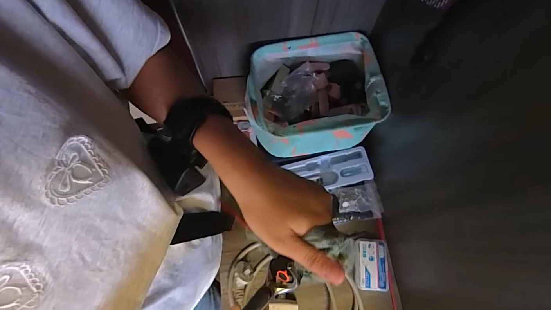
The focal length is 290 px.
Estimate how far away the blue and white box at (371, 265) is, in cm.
48.8
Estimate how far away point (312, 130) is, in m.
0.445
